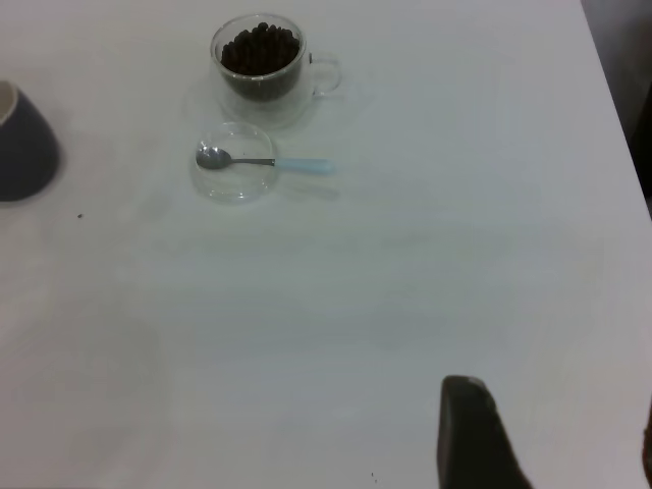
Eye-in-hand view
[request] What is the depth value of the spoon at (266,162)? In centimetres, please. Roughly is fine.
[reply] The spoon at (266,162) sits about 58 centimetres away.
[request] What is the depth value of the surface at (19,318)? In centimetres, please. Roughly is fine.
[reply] The surface at (19,318) sits about 51 centimetres away.
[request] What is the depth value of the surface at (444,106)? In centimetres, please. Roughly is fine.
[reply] The surface at (444,106) sits about 60 centimetres away.
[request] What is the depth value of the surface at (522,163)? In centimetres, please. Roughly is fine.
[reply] The surface at (522,163) sits about 56 centimetres away.
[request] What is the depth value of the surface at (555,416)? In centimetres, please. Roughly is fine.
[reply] The surface at (555,416) sits about 45 centimetres away.
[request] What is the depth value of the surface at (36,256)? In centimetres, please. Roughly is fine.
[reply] The surface at (36,256) sits about 54 centimetres away.
